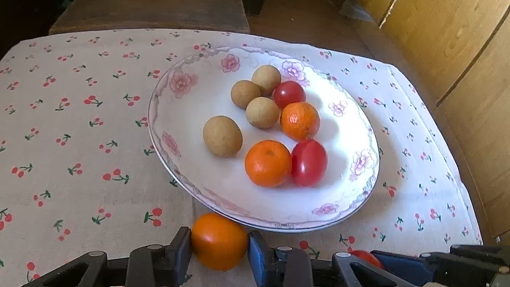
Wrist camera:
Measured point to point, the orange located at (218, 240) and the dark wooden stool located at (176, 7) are 0.335 m apart.
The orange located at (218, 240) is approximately 0.031 m in width.
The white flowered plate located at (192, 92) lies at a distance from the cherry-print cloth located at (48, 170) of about 0.134 m.
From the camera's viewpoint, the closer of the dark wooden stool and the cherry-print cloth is the cherry-print cloth.
